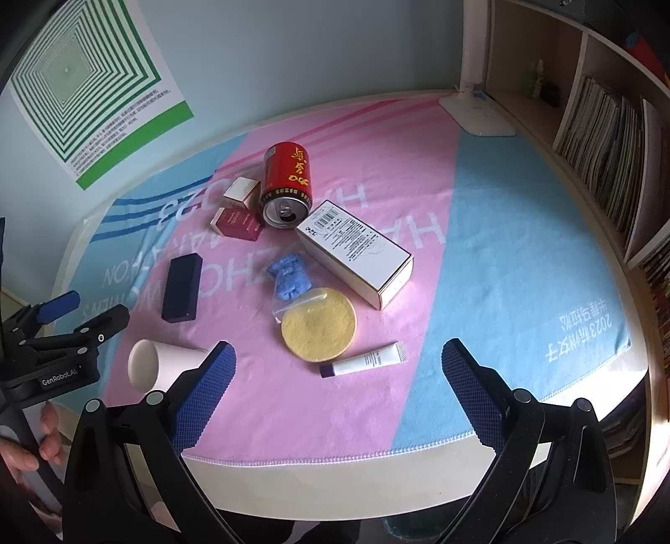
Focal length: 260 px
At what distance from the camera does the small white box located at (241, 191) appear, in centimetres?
roughly 31.3 cm
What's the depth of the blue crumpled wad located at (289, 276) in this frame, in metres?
roughly 0.260 m
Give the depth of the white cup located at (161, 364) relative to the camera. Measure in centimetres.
roughly 17.4 cm
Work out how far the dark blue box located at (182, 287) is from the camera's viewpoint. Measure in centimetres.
roughly 28.8 cm
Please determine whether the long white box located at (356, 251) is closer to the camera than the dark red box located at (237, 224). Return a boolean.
true
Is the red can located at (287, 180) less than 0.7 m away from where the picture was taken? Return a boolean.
true
